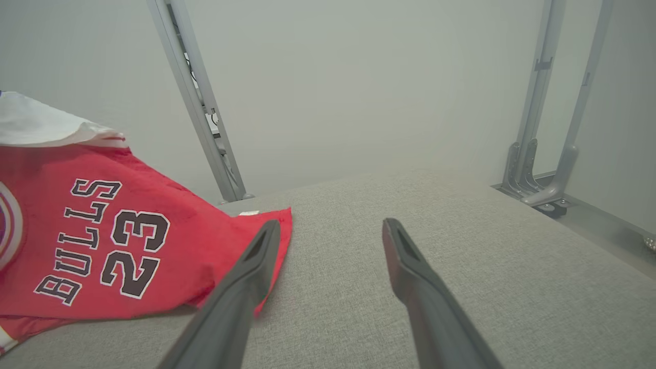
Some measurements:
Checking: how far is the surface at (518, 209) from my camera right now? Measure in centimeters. About 33.1cm
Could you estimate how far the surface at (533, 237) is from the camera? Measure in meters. About 0.275m
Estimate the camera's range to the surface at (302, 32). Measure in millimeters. About 615mm
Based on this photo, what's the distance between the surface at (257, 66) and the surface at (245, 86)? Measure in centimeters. About 5.8cm
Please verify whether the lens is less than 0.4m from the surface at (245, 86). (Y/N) N
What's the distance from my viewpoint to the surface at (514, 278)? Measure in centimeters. About 22.9cm
